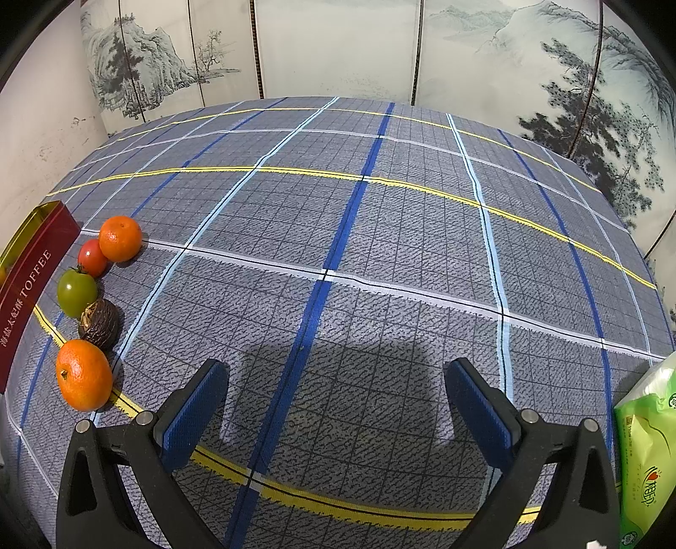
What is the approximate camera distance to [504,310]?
0.423ft

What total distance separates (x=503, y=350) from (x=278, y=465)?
0.404 ft

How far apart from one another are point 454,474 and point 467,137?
0.391 metres

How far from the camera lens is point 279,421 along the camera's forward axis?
0.322 feet

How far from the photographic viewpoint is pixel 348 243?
0.158m

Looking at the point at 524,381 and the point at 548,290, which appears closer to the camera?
the point at 524,381

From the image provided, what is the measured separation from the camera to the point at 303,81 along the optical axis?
62.2 cm

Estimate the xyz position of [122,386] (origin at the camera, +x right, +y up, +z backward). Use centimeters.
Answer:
(-12.0, -5.6, -10.1)

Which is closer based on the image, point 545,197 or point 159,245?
point 159,245

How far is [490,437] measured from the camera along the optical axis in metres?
0.062

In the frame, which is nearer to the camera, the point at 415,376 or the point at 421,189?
the point at 415,376

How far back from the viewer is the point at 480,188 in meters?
0.207

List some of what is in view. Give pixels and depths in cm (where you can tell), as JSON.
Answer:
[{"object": "orange fruit", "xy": [121, 239], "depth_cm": 13.8}, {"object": "green packet", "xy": [651, 456]}, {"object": "green tomato", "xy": [77, 292]}, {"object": "small red tomato", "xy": [92, 256]}, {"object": "dark brown fruit", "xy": [99, 324]}]

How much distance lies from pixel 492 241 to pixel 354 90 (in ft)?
2.382

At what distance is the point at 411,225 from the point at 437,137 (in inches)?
8.04

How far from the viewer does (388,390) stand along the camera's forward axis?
106 millimetres

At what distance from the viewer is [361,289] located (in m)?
0.139

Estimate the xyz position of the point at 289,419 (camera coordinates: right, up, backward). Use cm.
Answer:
(-2.0, -5.6, -9.9)
